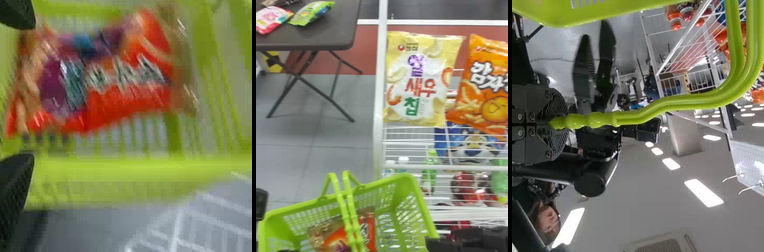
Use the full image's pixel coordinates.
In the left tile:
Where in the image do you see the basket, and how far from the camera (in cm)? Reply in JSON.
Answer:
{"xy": [231, 163], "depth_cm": 21.6}

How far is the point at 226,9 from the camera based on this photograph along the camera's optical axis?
29.9 cm

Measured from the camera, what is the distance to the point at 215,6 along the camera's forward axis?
12.55 inches

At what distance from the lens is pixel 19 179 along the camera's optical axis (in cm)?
15.2

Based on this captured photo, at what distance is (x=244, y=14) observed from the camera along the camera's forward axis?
0.878 ft

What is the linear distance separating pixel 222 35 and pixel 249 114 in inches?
3.34

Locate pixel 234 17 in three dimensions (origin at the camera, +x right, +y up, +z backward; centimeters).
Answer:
(9.3, 9.4, -28.3)

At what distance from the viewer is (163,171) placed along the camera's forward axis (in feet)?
0.683

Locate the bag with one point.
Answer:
(117, 76)

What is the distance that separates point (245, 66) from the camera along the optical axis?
270 millimetres

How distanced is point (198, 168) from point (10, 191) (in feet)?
0.366

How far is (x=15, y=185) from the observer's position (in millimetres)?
149

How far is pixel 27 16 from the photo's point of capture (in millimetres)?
162

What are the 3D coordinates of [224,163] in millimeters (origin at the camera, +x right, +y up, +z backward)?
(62, -23, -216)
